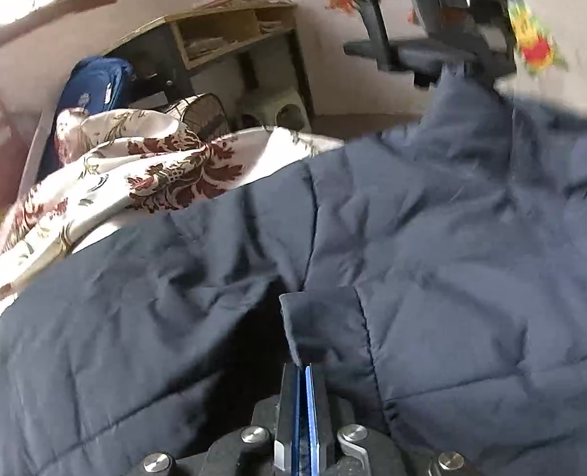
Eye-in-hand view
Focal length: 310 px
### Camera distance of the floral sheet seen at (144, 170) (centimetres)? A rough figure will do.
around 32 centimetres

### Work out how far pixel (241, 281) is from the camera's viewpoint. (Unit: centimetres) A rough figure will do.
around 20 centimetres

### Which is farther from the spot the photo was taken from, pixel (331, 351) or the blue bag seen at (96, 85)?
the blue bag seen at (96, 85)

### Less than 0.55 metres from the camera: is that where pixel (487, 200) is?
yes

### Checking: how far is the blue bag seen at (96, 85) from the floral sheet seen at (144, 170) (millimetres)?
around 432 millimetres

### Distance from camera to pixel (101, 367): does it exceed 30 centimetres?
no

